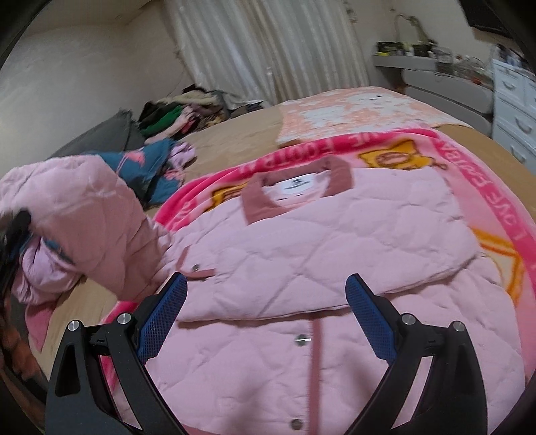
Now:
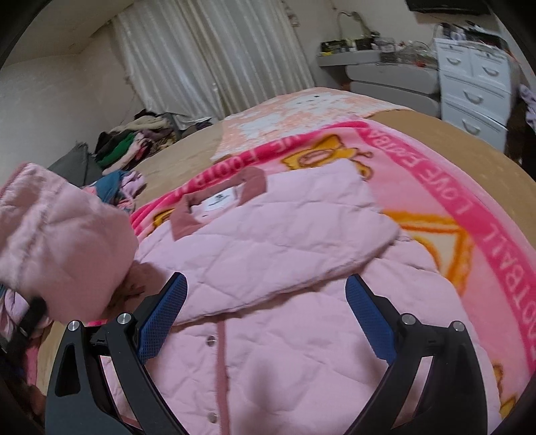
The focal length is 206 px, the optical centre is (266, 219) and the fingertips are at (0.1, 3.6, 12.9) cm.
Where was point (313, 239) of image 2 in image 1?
[418, 242]
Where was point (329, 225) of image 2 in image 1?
[430, 230]
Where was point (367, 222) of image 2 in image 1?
[461, 233]
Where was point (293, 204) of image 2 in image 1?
[394, 204]
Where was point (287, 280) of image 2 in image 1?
[397, 280]
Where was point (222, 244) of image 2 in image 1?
[321, 234]
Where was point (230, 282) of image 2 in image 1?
[338, 276]
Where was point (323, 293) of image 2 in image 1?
[420, 296]
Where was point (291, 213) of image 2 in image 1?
[393, 212]
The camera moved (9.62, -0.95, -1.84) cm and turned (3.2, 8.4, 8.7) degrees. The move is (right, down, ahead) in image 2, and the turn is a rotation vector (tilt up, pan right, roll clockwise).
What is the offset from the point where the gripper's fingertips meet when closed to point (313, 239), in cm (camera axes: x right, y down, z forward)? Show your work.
Match in image 1: (418, 242)
Lens distortion: too large to triangulate
Depth by eye ≈ 23.3 cm
Right of the camera ≈ 5.5 cm
Down from the camera ≈ 2.2 cm
Offset = (right, down, depth) − fingertips = (5.5, 2.2, 23.3) − (0.1, 3.6, 12.9) = (5.4, -1.4, 10.4) cm
Between the fingers? no
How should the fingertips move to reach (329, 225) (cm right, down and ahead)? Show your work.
Match in image 1: (430, 230)
Lens distortion: too large to triangulate
Depth by eye ≈ 23.8 cm
Right of the camera ≈ 7.6 cm
Down from the camera ≈ 0.6 cm
Offset = (right, down, depth) − fingertips = (7.6, 0.6, 23.8) − (0.1, 3.6, 12.9) = (7.5, -3.0, 10.9) cm
Between the fingers? no
